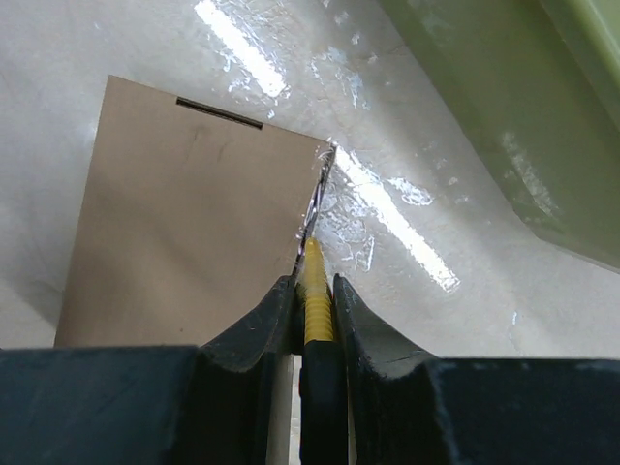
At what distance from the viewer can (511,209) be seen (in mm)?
258

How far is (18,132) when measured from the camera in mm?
244

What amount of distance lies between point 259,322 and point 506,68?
125mm

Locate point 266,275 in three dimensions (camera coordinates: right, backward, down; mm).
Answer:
(-30, -229, 22)

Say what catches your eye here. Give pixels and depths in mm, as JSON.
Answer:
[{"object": "green tub", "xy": [504, 108], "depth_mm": 162}, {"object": "yellow-handled cutter", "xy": [315, 312], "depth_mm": 114}]

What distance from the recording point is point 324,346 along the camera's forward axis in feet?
0.310

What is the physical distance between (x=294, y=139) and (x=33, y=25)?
180 mm

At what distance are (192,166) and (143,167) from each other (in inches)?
1.11

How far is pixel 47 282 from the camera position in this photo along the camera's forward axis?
0.262 m

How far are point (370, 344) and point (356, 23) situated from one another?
0.221 m

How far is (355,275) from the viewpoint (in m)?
0.264

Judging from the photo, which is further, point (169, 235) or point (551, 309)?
point (551, 309)

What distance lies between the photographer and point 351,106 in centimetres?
24.5

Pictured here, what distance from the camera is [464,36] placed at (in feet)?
0.503

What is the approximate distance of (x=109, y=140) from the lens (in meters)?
0.217

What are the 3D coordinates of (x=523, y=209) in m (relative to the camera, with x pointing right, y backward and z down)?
(0.124, -0.227, -0.017)

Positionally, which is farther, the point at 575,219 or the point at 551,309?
the point at 551,309
